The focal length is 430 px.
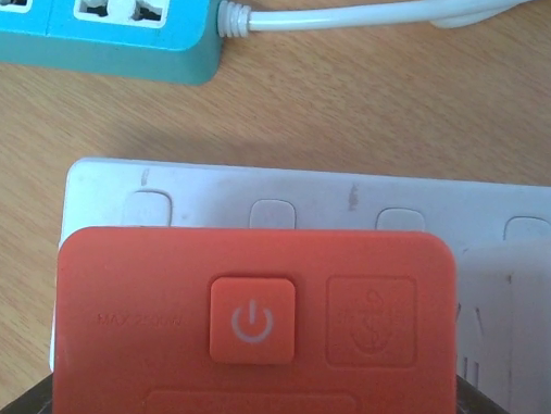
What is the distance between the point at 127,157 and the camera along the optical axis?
17.4cm

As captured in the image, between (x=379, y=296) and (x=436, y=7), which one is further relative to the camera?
(x=436, y=7)

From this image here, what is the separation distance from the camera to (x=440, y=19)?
0.16m

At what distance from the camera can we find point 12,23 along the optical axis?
14.8 centimetres

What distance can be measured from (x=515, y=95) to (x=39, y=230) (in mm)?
202

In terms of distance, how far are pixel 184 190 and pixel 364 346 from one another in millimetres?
96

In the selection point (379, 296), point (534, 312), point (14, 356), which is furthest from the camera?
point (14, 356)

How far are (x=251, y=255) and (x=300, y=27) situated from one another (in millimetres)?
130

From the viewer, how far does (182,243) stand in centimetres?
6.2

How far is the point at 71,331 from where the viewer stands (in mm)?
59

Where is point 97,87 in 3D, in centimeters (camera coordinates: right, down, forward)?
(-7.5, -5.0, 17.7)

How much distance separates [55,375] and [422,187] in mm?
121

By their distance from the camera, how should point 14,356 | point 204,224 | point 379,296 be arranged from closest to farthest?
point 379,296
point 204,224
point 14,356

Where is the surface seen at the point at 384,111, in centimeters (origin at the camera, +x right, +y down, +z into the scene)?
(4.4, -3.9, 17.7)

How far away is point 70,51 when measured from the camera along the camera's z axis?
0.518ft

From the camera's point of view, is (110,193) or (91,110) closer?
(110,193)

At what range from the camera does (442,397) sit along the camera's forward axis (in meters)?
0.06

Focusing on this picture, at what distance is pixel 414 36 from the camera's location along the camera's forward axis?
0.590 feet

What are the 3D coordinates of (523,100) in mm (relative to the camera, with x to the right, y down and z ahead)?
(100, -43, 178)

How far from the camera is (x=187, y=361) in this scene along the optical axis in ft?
0.19

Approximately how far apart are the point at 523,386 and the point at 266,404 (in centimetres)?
6.6

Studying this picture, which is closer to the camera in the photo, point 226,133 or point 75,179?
point 75,179
